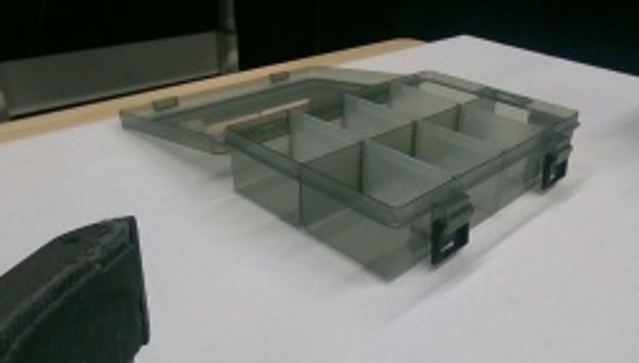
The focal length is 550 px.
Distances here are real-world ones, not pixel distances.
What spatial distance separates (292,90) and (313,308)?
0.286 meters

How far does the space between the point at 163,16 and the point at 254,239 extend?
1.799m

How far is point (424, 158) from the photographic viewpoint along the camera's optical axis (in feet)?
1.121

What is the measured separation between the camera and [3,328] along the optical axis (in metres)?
0.060

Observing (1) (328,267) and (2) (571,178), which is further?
(2) (571,178)

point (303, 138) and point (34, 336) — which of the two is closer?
point (34, 336)

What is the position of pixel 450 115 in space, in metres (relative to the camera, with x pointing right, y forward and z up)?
(0.087, 0.362, 0.044)

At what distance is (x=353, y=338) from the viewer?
0.230 m

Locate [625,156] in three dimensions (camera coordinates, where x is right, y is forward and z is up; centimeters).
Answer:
(23.0, 39.6, 1.9)

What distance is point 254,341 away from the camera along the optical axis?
0.753ft

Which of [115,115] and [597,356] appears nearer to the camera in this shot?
[597,356]

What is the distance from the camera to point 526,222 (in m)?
0.313

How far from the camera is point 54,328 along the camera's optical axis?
0.222 feet

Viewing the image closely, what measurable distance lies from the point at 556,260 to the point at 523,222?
3.8cm

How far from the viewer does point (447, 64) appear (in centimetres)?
59.6

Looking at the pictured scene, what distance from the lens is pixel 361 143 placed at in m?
0.309

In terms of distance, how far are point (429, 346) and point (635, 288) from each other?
11.6 centimetres

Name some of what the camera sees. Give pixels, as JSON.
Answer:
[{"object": "box", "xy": [404, 156]}]
